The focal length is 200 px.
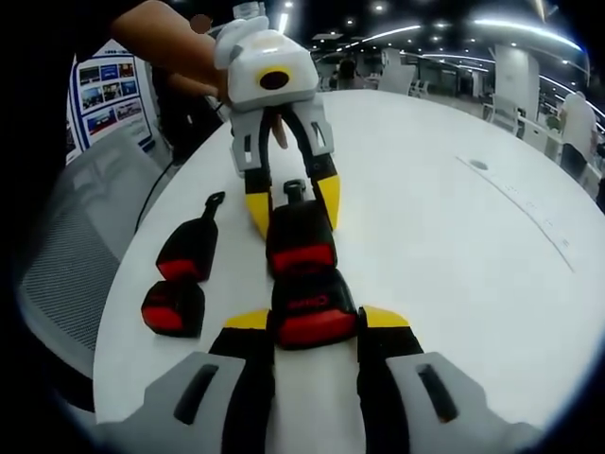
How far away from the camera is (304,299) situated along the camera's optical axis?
0.366 ft

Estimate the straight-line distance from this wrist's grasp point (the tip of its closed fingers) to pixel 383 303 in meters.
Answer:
0.049

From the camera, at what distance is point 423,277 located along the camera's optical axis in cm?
13.6

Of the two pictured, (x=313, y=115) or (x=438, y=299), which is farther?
(x=313, y=115)

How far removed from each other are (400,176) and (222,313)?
269mm

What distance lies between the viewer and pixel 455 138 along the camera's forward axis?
1.242 ft

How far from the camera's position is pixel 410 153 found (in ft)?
1.039

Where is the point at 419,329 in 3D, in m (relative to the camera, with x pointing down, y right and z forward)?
(0.070, 0.074, 0.106)

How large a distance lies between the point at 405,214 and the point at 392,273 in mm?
80

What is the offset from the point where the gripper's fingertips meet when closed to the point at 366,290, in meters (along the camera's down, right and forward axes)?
(-0.013, 0.038, 0.012)

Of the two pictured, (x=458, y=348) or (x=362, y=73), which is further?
(x=362, y=73)

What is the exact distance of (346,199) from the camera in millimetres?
228

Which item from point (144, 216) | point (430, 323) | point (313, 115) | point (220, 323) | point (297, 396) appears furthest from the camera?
point (144, 216)

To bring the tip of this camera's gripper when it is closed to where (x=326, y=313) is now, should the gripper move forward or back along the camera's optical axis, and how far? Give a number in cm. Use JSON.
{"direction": "back", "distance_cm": 2.2}

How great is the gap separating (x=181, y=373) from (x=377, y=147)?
40.4 centimetres

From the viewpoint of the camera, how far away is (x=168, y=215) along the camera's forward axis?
0.871ft

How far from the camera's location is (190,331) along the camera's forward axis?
108 mm

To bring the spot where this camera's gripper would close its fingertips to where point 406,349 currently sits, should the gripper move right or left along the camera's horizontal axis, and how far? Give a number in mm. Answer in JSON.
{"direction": "right", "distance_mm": 35}

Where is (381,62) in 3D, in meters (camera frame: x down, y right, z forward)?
(-4.450, 2.002, 3.895)

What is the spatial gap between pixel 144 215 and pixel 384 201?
15.95 inches

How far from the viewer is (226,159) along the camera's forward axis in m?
0.408

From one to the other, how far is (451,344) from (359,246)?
11.4 centimetres

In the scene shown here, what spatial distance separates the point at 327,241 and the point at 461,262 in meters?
0.124

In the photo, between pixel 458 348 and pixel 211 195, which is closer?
pixel 458 348

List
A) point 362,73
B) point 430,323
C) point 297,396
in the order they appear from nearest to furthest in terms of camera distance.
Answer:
point 297,396 → point 430,323 → point 362,73

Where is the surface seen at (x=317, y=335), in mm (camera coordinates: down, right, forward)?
(63, 5, 101)

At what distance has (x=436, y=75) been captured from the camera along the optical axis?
3.284 m
